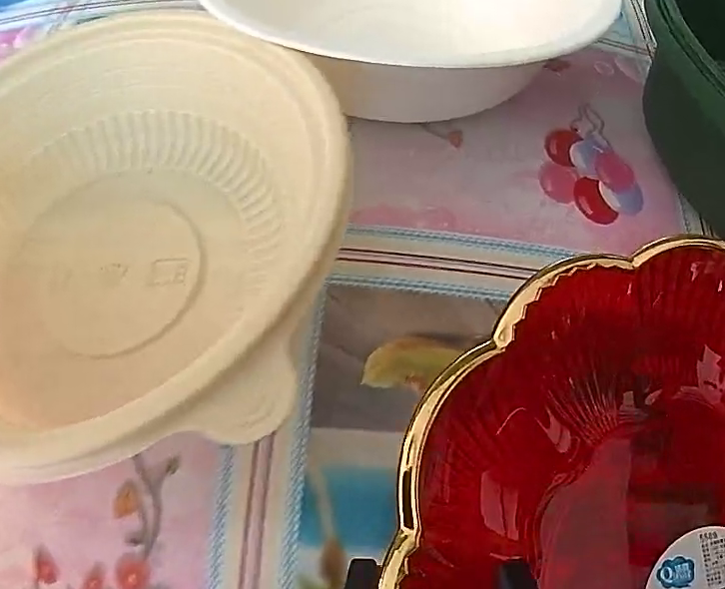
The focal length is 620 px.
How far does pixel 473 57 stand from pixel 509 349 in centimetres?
8.5

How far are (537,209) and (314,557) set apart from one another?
5.21 inches

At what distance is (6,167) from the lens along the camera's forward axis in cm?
17.7

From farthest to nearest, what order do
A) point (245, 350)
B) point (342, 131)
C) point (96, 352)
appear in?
point (96, 352)
point (342, 131)
point (245, 350)

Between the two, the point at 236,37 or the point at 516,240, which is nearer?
the point at 236,37

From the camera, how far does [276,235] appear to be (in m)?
0.179

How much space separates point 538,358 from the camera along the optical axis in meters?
0.129

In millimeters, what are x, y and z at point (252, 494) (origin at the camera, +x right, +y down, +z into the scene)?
(-29, 50, 151)

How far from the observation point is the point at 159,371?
16.6cm

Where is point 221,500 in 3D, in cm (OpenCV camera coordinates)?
(-3.7, 5.2, 15.0)

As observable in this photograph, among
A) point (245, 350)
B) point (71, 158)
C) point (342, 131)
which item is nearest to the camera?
point (245, 350)

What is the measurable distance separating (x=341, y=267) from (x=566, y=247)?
0.240 ft

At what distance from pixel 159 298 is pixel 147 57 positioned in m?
0.078

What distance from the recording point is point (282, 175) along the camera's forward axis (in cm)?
17.5

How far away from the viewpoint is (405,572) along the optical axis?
0.328 feet

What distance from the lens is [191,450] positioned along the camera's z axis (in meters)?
0.157

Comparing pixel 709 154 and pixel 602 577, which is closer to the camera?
pixel 602 577

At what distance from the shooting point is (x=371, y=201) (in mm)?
200

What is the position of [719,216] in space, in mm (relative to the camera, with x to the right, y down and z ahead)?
(121, -33, 188)

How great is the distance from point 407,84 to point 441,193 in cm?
4.2

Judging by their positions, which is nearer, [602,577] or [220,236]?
[602,577]

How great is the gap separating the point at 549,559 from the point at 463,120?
159mm

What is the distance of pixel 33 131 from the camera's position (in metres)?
0.179
